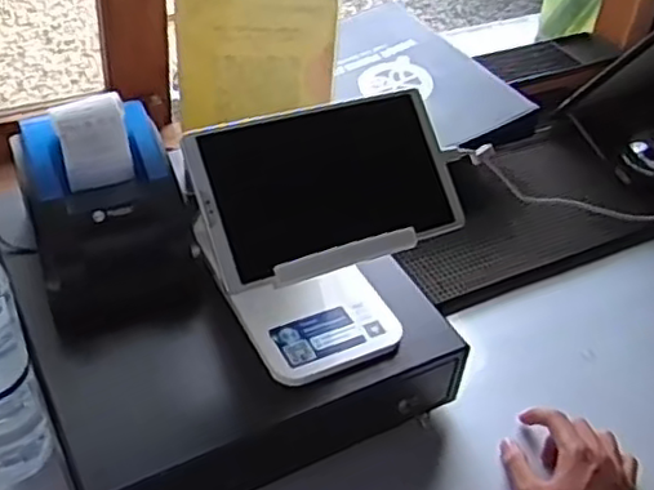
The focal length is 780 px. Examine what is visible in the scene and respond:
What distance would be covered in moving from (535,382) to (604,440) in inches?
8.06

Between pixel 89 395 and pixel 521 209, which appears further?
pixel 521 209

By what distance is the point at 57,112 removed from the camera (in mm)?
651

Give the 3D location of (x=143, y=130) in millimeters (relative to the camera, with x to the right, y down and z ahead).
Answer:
(-163, -101, 688)

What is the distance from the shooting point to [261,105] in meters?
0.748

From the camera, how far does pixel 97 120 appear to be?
2.160 ft

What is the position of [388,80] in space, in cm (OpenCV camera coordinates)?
(8.1, -21.6, 101.2)

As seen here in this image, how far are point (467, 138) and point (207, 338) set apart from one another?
0.495 metres

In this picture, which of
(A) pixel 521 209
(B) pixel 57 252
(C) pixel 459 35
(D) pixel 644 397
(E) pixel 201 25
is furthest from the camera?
(C) pixel 459 35

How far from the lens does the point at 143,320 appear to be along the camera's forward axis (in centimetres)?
65.6

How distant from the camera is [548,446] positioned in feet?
2.291

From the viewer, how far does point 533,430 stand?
72.2 cm

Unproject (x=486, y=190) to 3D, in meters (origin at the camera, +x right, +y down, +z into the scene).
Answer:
(0.193, -0.066, 0.940)

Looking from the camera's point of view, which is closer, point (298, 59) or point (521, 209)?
point (298, 59)

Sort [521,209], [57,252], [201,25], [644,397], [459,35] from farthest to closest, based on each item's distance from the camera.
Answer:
1. [459,35]
2. [521,209]
3. [644,397]
4. [201,25]
5. [57,252]

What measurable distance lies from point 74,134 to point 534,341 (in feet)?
1.804

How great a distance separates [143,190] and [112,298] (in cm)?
9.5

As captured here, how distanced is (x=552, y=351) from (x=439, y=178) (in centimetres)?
34.2

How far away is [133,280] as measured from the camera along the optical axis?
2.146 ft

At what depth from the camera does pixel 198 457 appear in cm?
62.2

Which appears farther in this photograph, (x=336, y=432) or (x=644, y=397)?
(x=644, y=397)

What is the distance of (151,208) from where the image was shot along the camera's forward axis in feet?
2.169

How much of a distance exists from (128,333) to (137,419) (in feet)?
0.233
